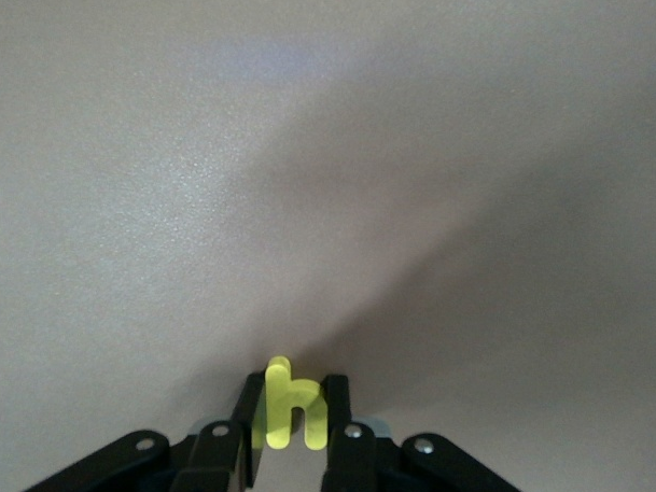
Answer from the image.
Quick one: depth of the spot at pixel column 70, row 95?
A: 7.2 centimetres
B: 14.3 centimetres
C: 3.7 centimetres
B
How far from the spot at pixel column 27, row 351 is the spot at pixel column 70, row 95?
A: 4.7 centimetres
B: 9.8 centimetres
B
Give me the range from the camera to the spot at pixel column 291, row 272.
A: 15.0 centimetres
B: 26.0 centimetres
A
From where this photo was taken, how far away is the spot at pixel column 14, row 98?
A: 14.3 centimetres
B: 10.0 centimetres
A
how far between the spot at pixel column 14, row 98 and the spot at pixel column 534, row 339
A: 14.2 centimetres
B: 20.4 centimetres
B
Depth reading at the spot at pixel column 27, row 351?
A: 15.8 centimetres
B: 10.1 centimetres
A
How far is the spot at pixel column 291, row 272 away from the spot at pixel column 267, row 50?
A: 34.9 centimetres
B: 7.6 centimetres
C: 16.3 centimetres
B
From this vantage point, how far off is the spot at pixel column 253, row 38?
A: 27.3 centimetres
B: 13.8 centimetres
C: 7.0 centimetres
B
